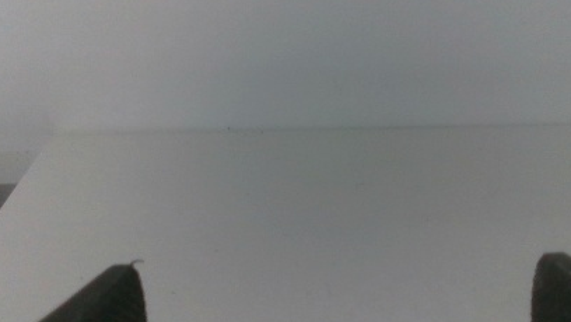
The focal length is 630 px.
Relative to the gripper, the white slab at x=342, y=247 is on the right.
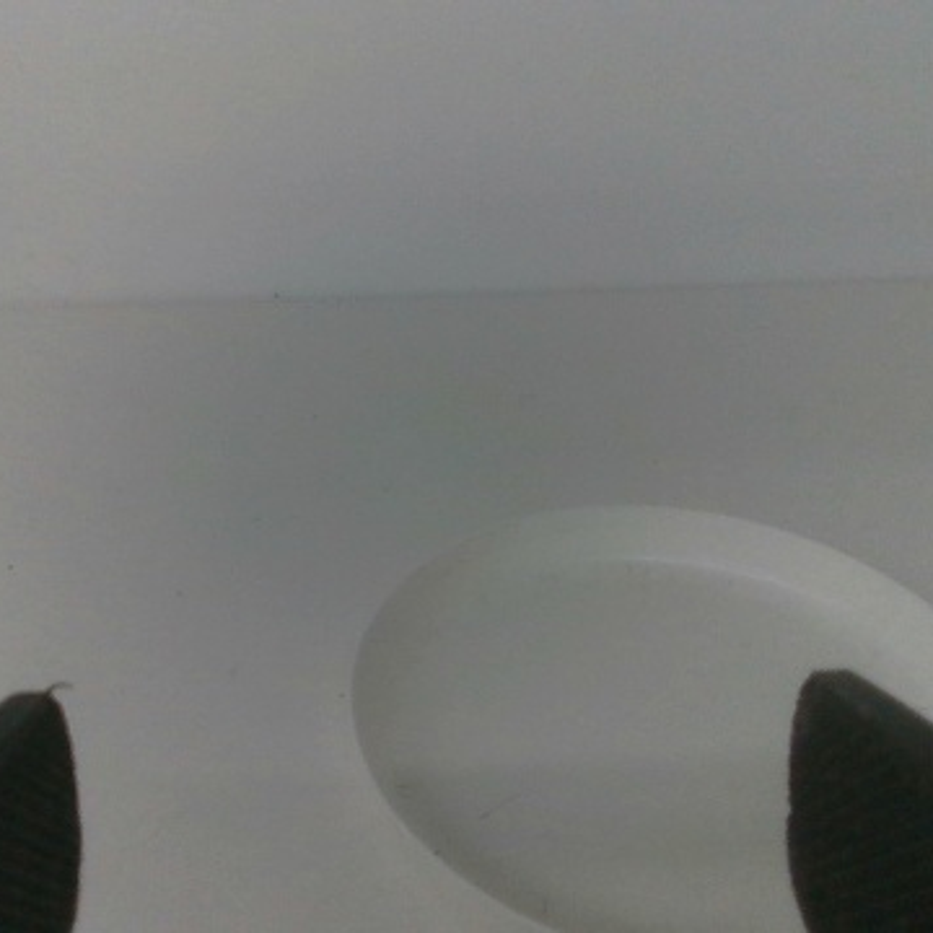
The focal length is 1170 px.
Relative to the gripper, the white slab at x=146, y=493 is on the left.
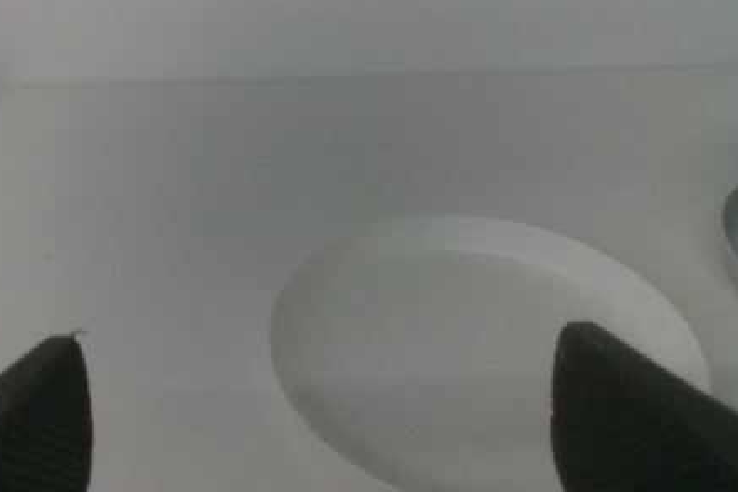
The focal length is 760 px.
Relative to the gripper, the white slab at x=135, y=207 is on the left.
